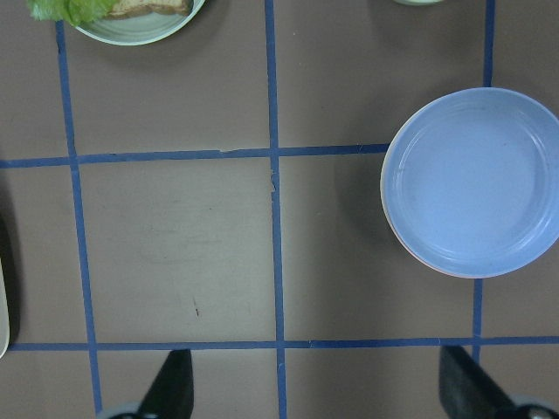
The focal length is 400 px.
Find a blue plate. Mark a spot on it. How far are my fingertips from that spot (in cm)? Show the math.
Where the fingertips would meet: at (313, 356), depth: about 16.0 cm
Blue plate: at (470, 176), depth: about 46.5 cm
Forward = object depth - fingertip depth = 46.5 - 16.0 = 30.5 cm
Right of the fingertips: about 20.4 cm
Down from the fingertips: about -9.7 cm
Straight-line distance = sqrt(forward^2 + right^2 + down^2) = sqrt(30.5^2 + 20.4^2 + (-9.7)^2) = 38.0 cm
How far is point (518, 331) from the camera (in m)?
0.495
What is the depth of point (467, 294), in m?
0.491
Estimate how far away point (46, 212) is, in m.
0.499
